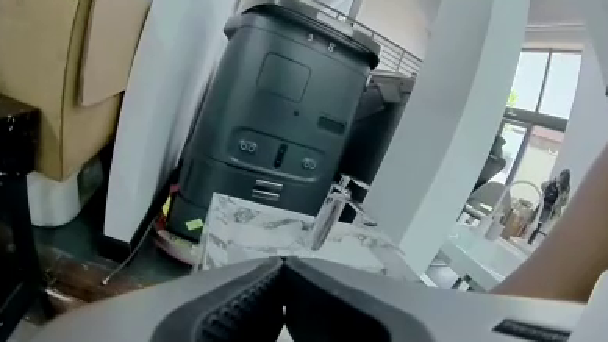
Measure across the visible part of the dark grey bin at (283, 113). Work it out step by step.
True size ≈ 54.5 cm
Edges: (199, 106), (342, 153)
Apparent size = sqrt((342 - 199)^2 + (153 - 106)^2) = 151 px
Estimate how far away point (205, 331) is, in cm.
5.9
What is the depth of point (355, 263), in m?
0.474
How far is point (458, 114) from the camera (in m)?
0.551
